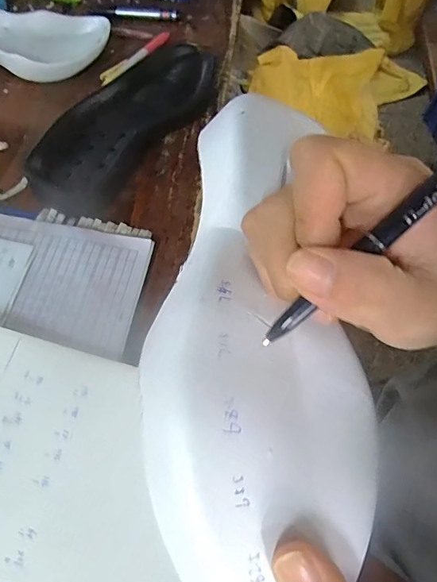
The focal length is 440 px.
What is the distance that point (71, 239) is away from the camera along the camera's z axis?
427 millimetres

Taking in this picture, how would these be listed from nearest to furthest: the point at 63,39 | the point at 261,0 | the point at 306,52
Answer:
the point at 63,39 < the point at 306,52 < the point at 261,0

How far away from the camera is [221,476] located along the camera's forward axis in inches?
6.31

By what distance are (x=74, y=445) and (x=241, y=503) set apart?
0.21m

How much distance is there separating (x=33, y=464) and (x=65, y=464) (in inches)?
0.91

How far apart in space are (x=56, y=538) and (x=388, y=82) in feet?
6.65

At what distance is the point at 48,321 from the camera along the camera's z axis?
15.50 inches

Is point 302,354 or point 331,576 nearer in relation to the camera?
point 331,576

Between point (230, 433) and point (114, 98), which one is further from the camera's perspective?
point (114, 98)

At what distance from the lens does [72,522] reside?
31.3cm

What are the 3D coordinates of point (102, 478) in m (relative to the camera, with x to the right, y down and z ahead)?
(-0.086, 0.137, 0.330)

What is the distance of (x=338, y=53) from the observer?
1.23 meters

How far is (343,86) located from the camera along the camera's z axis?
1.23 meters

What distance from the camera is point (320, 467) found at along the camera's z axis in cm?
18.3

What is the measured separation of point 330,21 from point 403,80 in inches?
33.83

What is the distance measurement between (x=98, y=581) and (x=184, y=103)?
489 millimetres

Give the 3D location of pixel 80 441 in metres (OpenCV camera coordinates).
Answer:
(-0.106, 0.114, 0.339)

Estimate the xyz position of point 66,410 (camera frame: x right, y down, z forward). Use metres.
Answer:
(-0.120, 0.093, 0.347)

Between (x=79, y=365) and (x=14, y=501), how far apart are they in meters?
0.10

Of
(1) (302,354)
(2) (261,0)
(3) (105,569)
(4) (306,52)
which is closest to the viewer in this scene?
(1) (302,354)

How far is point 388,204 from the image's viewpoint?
0.16m

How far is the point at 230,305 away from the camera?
0.616ft

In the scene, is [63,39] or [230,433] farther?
[63,39]
